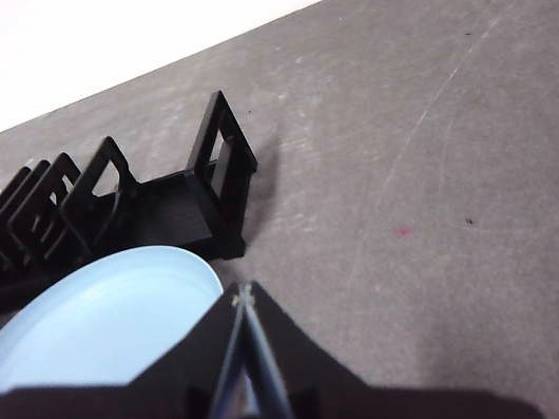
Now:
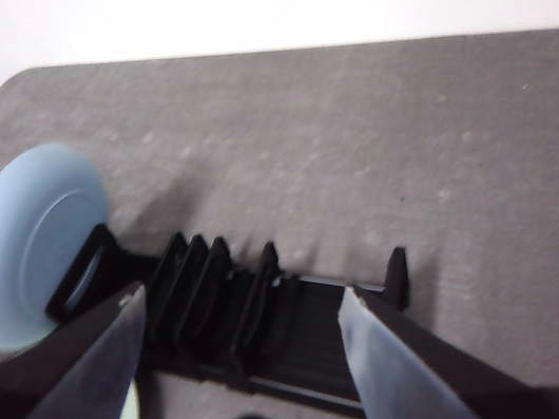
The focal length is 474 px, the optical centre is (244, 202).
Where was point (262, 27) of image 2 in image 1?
[129, 56]
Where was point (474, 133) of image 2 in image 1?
[303, 56]
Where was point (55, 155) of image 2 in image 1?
out of view
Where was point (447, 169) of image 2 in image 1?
[284, 82]
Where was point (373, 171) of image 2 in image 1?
hidden
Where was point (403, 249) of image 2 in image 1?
[218, 93]
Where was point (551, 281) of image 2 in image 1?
[372, 108]
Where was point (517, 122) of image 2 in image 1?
[336, 38]
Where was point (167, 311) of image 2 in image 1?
[2, 211]
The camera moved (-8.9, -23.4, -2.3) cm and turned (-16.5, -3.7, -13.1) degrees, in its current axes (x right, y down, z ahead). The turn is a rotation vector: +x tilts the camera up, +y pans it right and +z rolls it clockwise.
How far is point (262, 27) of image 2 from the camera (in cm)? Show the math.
Same point in image 1: (129, 56)
Lens distortion: small
Corrected for the turn = (129, 56) rotated by (16.5, 3.7, 13.1) degrees = (204, -133)
Shift in y = -133 - 27 = -160 px
Pixels from centre = -133 - 202 = -335 px
Depth = (focal length * move down - pixels from centre * move ahead) / shift = (474 * (-23.4) - (-335) * (-2.3)) / (-160) = (-11091.6 - 770.5) / (-160) = -11862.1 / (-160) = 74.1 cm
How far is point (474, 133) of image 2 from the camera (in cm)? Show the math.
Same point in image 1: (303, 56)
Lens distortion: small
Corrected for the turn = (303, 56) rotated by (16.5, 3.7, 13.1) degrees = (399, -90)
Shift in y = -90 - 133 = -223 px
Pixels from centre = -90 - 202 = -292 px
Depth = (focal length * move down - pixels from centre * move ahead) / shift = (474 * (-23.4) - (-292) * (-2.3)) / (-223) = (-11091.6 - 671.6) / (-223) = -11763.2 / (-223) = 52.7 cm
